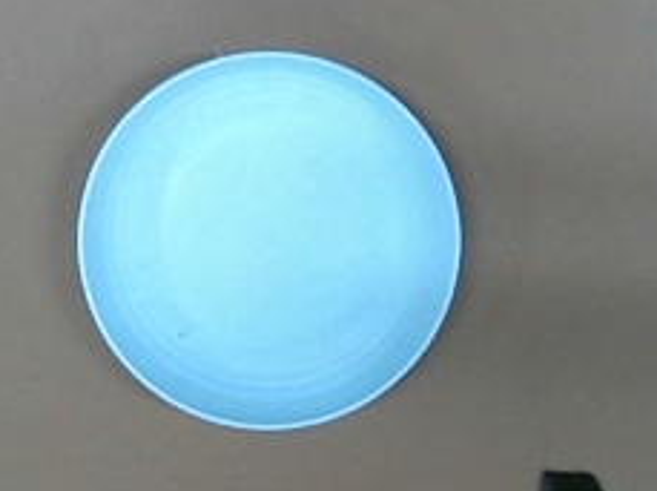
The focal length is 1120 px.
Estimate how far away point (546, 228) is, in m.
0.608
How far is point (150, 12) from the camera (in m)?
0.594
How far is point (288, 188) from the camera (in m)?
0.593
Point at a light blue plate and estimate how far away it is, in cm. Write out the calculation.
Pixel: (265, 219)
Edges: (134, 106), (402, 374)
Apparent size = sqrt((402 - 134)^2 + (374 - 106)^2) = 379 px
Real size: about 20.0 cm
Distance = focal length * real size / apparent size = 1120 * 20.0 / 379 = 59.1 cm
